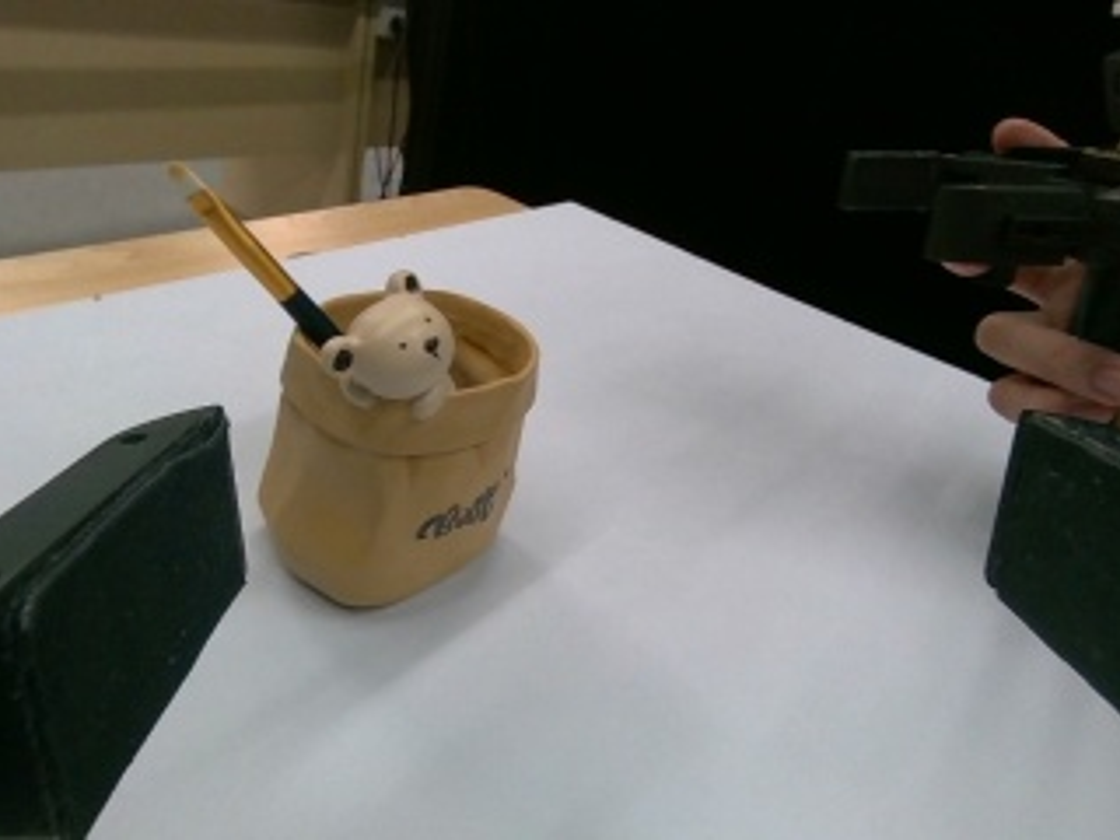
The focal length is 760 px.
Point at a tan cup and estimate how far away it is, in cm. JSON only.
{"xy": [390, 484], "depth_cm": 21.3}
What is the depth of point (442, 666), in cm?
22.7
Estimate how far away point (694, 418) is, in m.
0.383
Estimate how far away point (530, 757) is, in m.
0.208
